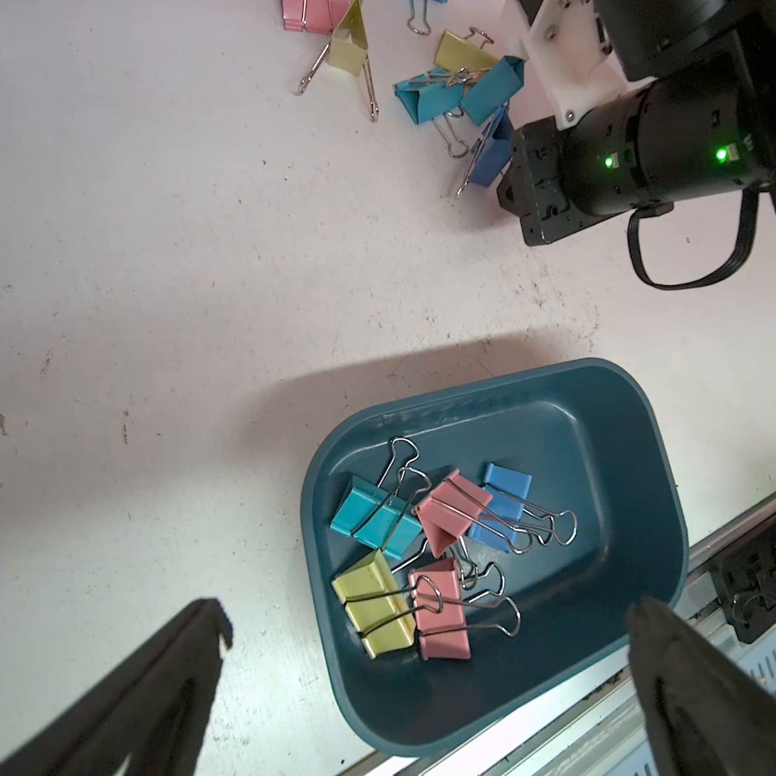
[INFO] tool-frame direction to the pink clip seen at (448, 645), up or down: Down
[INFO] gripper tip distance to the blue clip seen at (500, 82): 14 in
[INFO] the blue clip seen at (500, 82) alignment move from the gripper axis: 2 in to the right and 5 in up
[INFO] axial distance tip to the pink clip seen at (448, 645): 4 in
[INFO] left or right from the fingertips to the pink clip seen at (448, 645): Right
